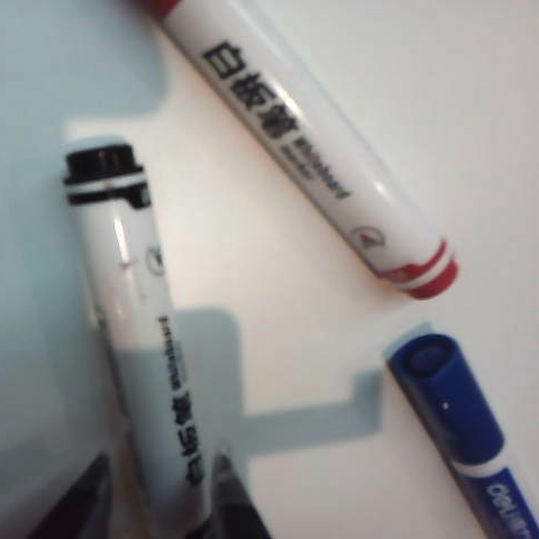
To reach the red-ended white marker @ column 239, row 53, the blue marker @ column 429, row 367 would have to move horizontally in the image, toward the left.
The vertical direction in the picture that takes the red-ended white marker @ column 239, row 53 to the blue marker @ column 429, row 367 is down.
